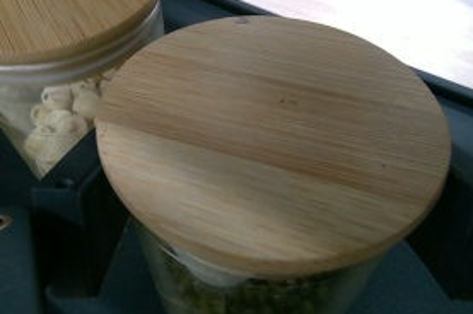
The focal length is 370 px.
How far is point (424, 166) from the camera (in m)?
0.07
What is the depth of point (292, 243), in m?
0.06
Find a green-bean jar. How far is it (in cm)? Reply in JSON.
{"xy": [265, 168], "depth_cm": 6.8}
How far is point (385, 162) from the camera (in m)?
0.07
